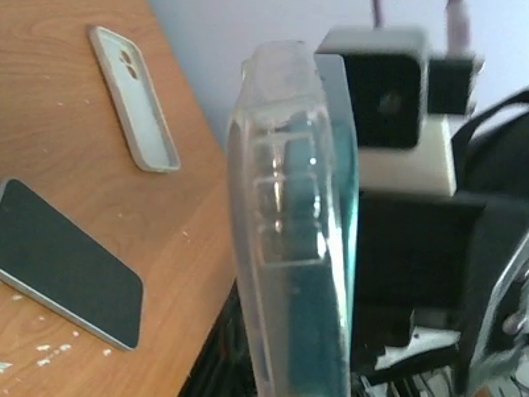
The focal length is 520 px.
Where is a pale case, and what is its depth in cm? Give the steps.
Position in the image: (132, 96)
Endpoints: (110, 31), (161, 172)
Size in the image = sqrt((161 - 110)**2 + (172 - 31)**2) = 150 px
Actual size ~ 15.9 cm
Distance from the camera = focal length * actual size / size in the image = 520 * 15.9 / 150 = 55.1 cm
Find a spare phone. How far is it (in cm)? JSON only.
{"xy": [58, 261], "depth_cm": 35.3}
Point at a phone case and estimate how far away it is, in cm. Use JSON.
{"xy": [285, 281], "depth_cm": 5.7}
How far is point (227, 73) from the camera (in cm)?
73.9
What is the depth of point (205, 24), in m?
0.717
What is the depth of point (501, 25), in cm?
67.5
